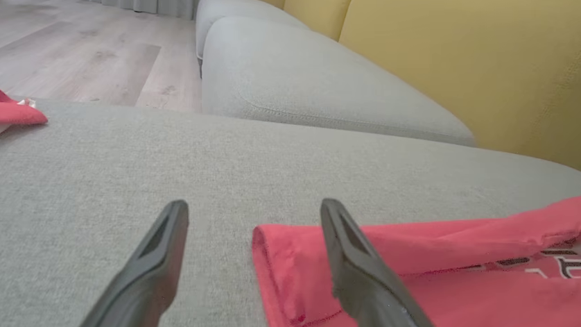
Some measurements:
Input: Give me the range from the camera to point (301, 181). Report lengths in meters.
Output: 0.30 m
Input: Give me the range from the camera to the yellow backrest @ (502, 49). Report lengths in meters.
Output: 0.82 m
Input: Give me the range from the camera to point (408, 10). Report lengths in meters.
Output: 1.19 m
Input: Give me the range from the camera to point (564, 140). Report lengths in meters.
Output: 0.75 m
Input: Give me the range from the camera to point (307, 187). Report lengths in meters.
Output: 0.30 m
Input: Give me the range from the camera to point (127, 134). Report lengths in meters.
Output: 0.32 m
